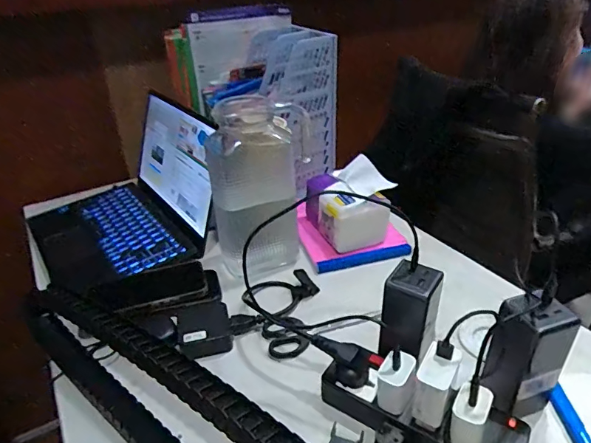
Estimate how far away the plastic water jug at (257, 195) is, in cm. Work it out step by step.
Edges: (246, 94), (254, 276)
True span ≈ 27.5 cm
Apparent span = √((254 - 246)² + (276 - 94)²) = 182 px
Focal length ≈ 440 px
Distance = focal length × true span / apparent span = 440 × 27.5 / 182 = 66.5 cm
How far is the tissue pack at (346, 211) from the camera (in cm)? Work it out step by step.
Edges: (397, 183), (336, 251)
True span ≈ 14.9 cm
Apparent span = √((397 - 336)² + (251 - 183)²) = 91 px
Distance = focal length × true span / apparent span = 440 × 14.9 / 91 = 72.0 cm
